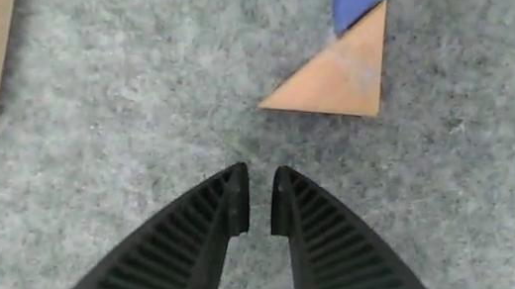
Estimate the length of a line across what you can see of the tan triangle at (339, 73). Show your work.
Real size ≈ 2.4 cm
Opposite edges: (321, 51), (373, 116)
Size in the image = sqrt((373 - 321)^2 + (116 - 51)^2) = 83 px
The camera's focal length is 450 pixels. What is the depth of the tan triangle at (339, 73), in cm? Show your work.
Distance = focal length * real size / size in the image = 450 * 2.4 / 83 = 13.0 cm
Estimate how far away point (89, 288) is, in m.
0.08
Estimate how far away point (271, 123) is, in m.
0.14
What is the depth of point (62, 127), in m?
0.13
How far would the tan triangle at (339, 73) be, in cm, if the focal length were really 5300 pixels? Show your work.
Distance = focal length * real size / size in the image = 5300 * 2.4 / 83 = 153.3 cm
